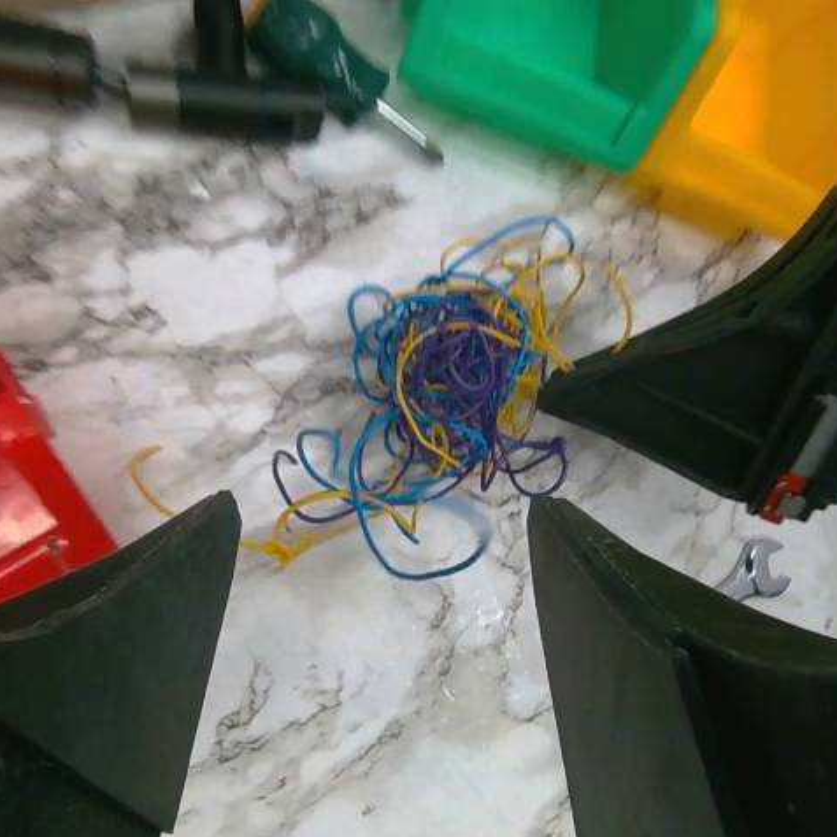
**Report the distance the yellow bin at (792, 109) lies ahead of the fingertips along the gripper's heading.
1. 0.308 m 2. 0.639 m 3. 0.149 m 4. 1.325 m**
1

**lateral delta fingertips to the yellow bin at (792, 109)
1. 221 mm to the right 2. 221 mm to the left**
1

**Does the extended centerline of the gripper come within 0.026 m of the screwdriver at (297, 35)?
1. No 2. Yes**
1

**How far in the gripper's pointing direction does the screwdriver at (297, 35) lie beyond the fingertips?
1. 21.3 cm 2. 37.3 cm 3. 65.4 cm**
1

